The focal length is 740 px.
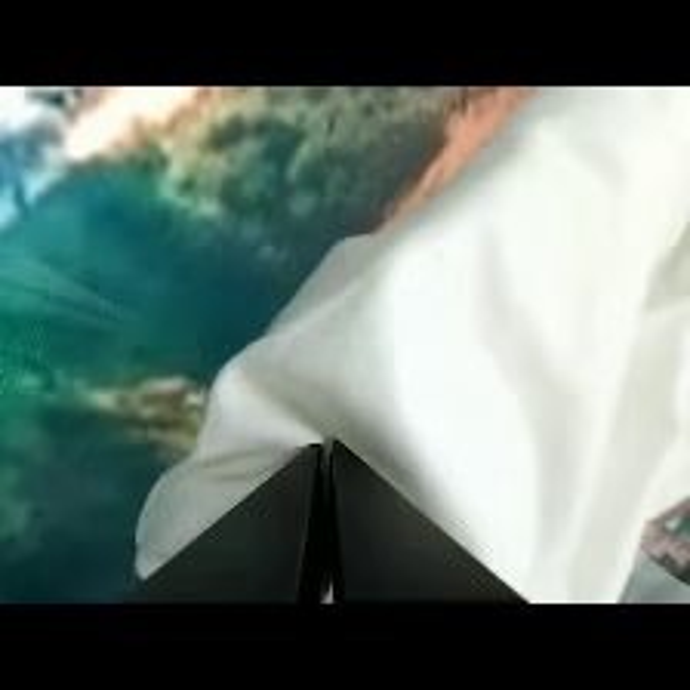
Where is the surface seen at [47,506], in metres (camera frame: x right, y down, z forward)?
(-0.068, 0.037, 0.183)

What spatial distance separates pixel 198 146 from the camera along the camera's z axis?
6.98 inches

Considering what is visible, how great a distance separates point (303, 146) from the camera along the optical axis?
19.3 centimetres

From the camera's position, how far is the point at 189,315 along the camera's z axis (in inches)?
7.43

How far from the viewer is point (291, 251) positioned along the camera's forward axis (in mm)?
199

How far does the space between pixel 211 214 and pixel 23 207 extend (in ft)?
0.145

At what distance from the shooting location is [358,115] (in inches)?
7.84

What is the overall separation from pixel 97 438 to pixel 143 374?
20 millimetres

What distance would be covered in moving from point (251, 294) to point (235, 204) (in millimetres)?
24

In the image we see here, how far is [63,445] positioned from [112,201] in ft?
0.198

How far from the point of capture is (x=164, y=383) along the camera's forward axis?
0.626ft

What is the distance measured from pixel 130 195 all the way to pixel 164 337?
0.119ft

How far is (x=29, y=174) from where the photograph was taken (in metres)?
0.159

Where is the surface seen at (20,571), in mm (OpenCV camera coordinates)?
(-75, 54, 185)

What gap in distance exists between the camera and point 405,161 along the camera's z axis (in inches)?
8.33

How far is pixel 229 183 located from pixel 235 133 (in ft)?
0.039

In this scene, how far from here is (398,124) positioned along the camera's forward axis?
20.7 cm

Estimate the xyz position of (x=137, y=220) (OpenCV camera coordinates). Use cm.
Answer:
(-4.4, -3.2, 17.4)
